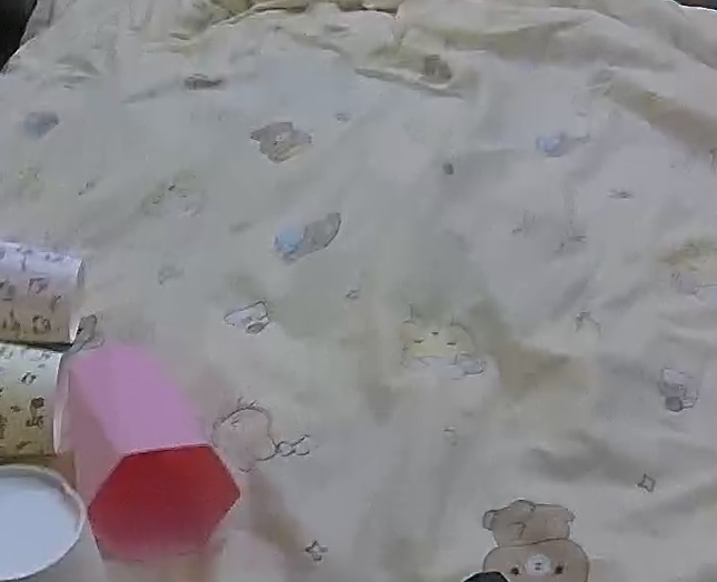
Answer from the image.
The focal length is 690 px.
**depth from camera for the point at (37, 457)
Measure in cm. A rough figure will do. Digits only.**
32

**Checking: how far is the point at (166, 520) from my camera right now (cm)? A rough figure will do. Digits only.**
27

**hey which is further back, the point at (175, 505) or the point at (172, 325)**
point at (172, 325)

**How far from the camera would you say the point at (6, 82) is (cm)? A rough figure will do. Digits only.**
76

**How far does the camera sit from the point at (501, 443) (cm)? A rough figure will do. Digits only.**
33

